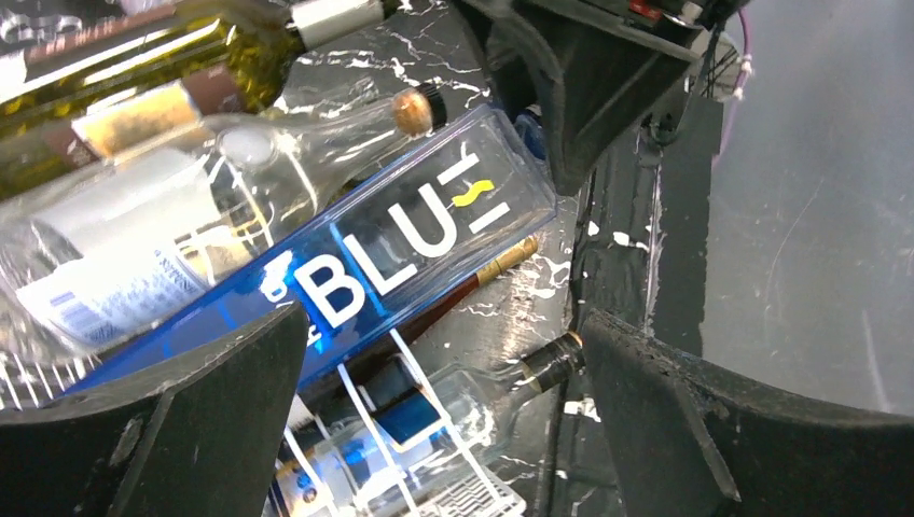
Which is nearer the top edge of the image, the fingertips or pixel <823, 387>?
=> the fingertips
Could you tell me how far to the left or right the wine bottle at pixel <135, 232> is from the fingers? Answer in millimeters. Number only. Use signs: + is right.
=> -146
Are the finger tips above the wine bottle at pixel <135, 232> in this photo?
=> no
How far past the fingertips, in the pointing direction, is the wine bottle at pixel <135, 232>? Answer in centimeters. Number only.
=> 7
